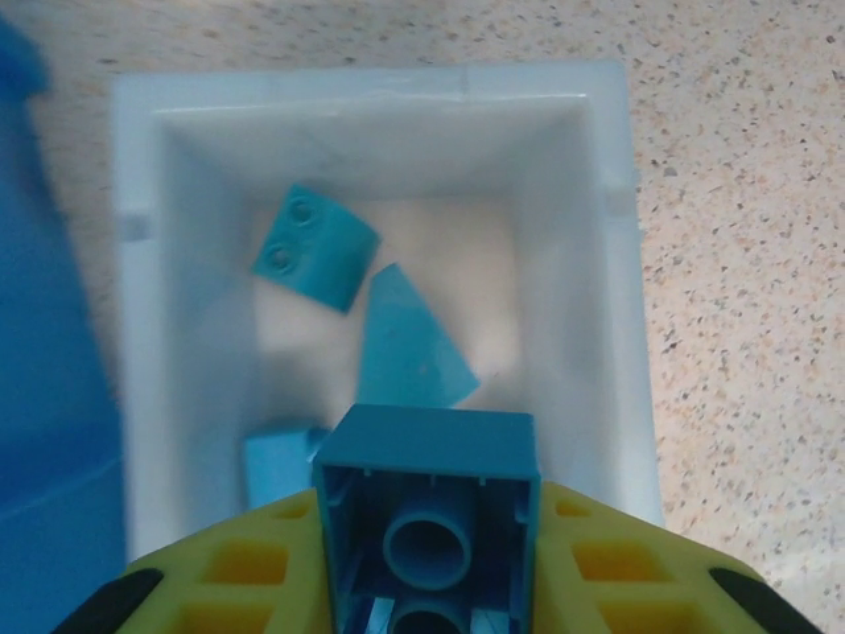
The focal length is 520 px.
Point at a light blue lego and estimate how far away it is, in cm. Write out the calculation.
Location: (318, 251)
Endpoints: (299, 292), (338, 205)
Size in the image = √((338 - 299)² + (292 - 205)²) = 95 px
Real size ≈ 3.0 cm
Distance = focal length × real size / size in the image = 520 × 3.0 / 95 = 16.4 cm
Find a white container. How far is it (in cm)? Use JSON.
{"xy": [491, 175], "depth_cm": 17.1}
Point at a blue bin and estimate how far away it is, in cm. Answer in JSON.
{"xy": [62, 542], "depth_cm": 12.5}
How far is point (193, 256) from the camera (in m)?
0.128
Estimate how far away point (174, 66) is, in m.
0.194
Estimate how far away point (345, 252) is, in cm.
17.0
